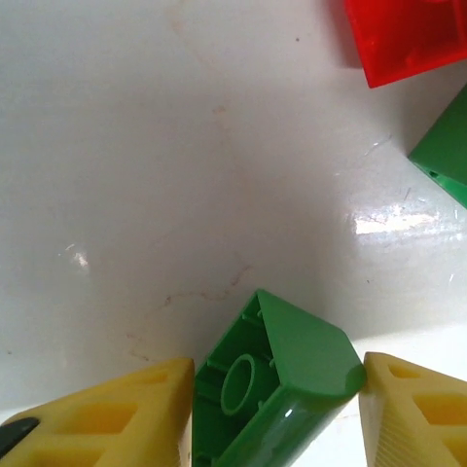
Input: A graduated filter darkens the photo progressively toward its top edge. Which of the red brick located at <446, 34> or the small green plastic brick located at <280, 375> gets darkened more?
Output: the red brick
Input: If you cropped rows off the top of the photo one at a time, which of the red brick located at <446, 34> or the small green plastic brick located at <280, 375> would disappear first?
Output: the red brick
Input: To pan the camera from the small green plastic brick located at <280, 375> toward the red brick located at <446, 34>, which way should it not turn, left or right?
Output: left
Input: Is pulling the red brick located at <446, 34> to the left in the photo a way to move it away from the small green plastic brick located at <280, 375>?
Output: no
